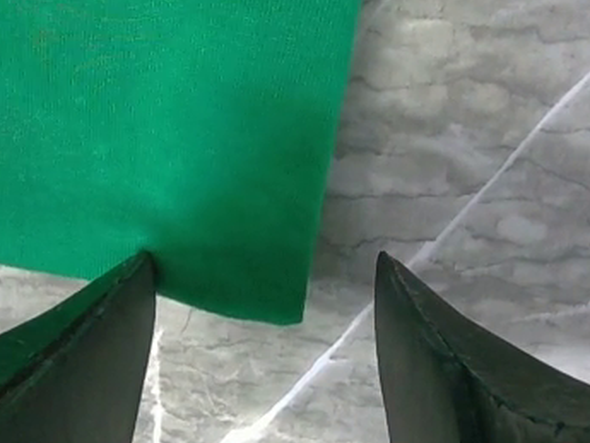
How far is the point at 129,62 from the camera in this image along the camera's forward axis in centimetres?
13.5

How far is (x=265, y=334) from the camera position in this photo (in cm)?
17.2

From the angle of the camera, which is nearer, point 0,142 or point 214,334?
point 0,142

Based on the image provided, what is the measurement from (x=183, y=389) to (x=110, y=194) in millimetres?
65

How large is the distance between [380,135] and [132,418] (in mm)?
74

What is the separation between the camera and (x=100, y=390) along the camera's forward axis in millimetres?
107

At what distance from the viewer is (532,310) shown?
0.154 meters

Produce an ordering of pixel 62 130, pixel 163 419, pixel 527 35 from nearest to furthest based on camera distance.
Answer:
pixel 527 35
pixel 62 130
pixel 163 419

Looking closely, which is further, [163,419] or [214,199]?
[163,419]

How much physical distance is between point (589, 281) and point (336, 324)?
0.192ft

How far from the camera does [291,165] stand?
14.1cm

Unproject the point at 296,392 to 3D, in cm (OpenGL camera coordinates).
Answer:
(0.0, -4.5, -18.0)

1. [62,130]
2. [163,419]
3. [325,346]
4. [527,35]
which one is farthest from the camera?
[163,419]

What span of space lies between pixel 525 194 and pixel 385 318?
4.0 cm

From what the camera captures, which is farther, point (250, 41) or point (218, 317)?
point (218, 317)

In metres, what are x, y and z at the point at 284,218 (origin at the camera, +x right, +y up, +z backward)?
(-0.002, 0.001, -0.148)

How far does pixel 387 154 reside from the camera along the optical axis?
5.53 inches

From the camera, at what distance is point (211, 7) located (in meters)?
0.127

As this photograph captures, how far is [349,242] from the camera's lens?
6.03 inches

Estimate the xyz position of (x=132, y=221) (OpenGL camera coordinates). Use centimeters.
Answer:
(-3.7, 0.0, -15.4)

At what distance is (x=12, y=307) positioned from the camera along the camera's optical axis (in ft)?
0.601

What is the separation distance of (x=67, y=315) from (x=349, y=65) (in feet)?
0.230

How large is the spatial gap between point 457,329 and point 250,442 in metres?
0.110
